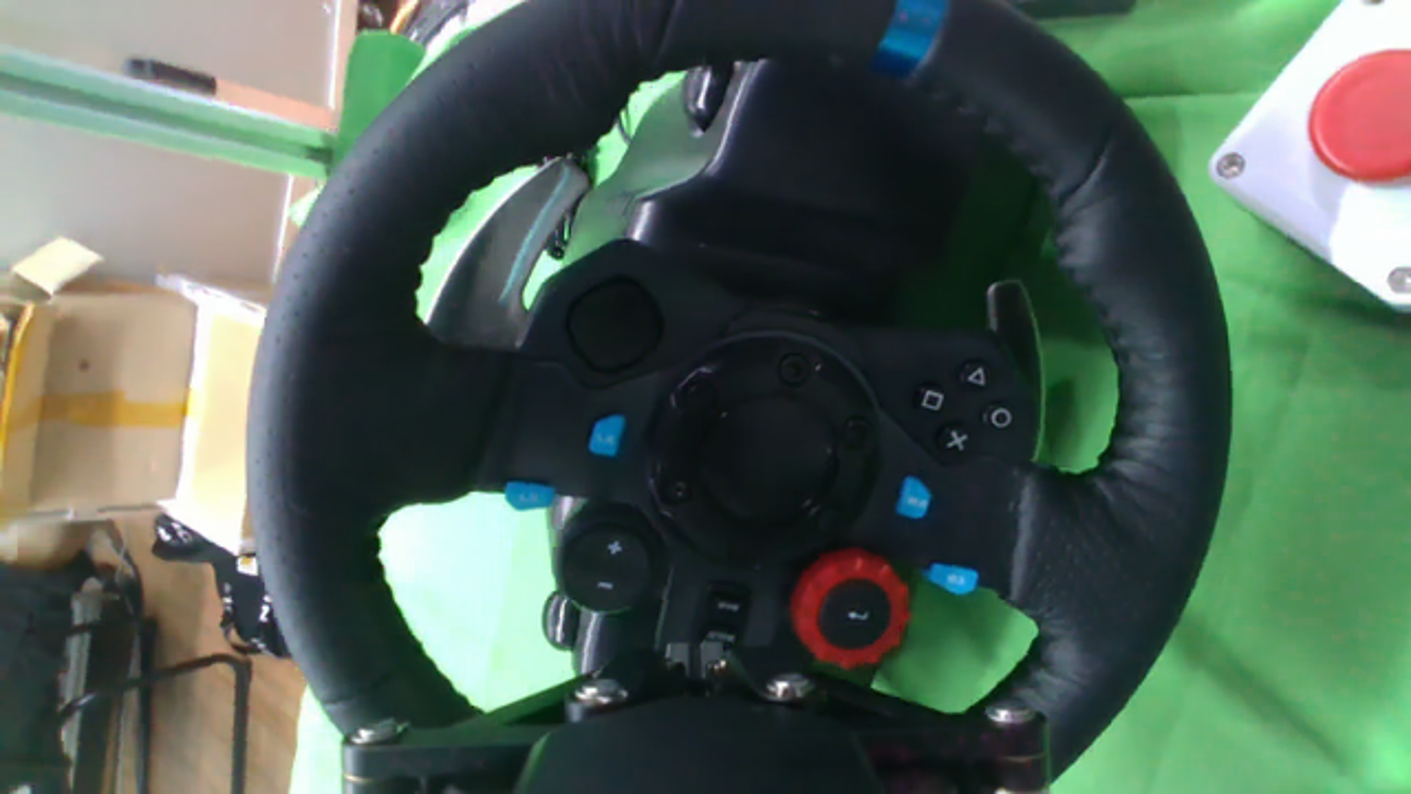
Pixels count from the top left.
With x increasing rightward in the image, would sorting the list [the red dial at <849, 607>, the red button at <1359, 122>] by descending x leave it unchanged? no
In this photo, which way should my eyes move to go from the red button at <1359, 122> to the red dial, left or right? left
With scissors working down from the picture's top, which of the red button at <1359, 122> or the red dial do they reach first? the red button
